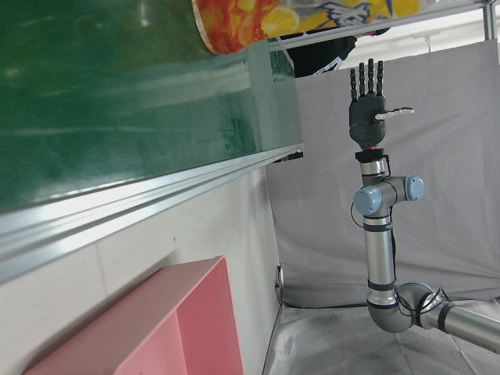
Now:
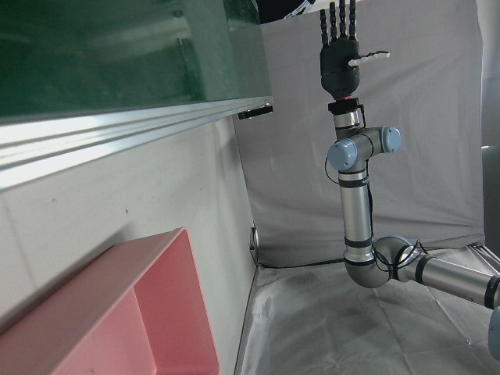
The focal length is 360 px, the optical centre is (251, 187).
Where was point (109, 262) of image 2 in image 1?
[162, 281]
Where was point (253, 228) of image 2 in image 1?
[279, 266]
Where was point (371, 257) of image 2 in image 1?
[393, 301]
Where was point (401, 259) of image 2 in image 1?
[423, 305]
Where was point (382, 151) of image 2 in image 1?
[406, 198]
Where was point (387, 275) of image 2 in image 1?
[409, 320]
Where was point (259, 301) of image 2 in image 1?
[282, 339]
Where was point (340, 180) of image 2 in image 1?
[364, 224]
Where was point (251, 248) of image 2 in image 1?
[276, 285]
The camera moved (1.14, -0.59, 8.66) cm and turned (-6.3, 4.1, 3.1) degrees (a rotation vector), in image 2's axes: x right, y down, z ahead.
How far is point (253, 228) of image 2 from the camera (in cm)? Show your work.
Same point in image 1: (279, 266)
Lens distortion: small
Without the rotation = (279, 266) rotated by (6.3, -4.1, -3.1) degrees = (256, 224)
Disparity in y = 224 - 228 = -4 px, too small to triangulate
Depth by eye ≈ 153.7 cm
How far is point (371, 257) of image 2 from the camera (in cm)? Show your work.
Same point in image 1: (393, 301)
Lens distortion: small
Without the rotation = (393, 301) rotated by (6.3, -4.1, -3.1) degrees = (365, 250)
Disparity in y = 250 - 257 = -7 px, too small to triangulate
Depth by eye ≈ 104.7 cm
